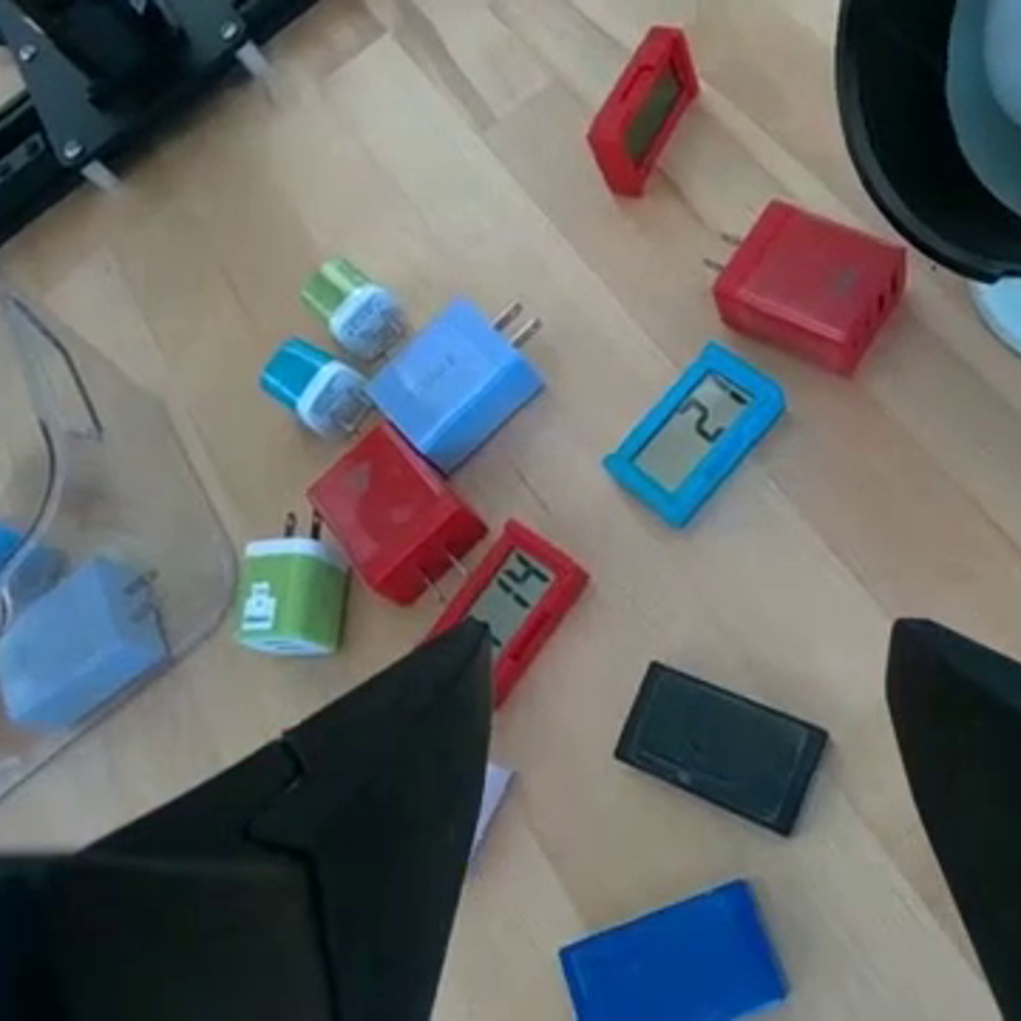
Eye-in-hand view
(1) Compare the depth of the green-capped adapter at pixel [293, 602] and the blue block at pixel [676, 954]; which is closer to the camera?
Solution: the blue block
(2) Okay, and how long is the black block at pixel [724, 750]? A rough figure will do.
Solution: 61 mm
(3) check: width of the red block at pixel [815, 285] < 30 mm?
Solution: no
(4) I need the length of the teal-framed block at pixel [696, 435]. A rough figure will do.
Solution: 65 mm
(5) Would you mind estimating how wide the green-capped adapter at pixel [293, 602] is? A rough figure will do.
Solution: 41 mm
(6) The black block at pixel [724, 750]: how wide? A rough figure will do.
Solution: 34 mm
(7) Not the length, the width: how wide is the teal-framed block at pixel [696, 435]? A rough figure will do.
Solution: 38 mm
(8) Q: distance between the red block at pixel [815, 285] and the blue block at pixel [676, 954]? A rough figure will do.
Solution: 227 mm
